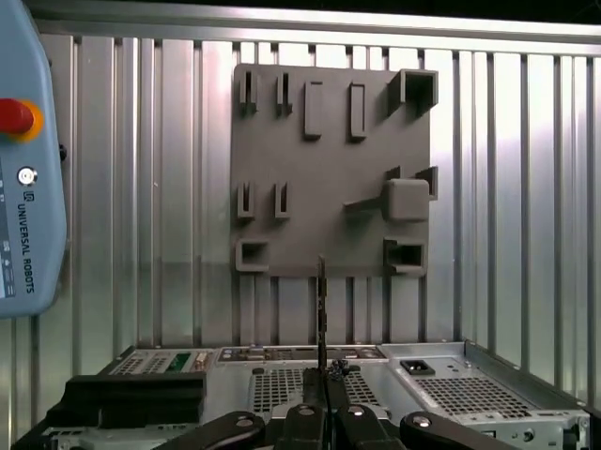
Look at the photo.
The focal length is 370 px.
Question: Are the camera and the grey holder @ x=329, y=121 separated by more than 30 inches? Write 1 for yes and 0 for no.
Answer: 0

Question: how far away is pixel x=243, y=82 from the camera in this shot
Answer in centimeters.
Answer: 35.4

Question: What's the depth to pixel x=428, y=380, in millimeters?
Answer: 331

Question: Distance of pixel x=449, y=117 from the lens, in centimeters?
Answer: 40.3

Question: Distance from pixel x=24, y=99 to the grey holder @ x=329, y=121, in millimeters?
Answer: 280

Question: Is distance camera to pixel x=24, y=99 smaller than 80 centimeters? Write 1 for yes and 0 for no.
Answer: 1

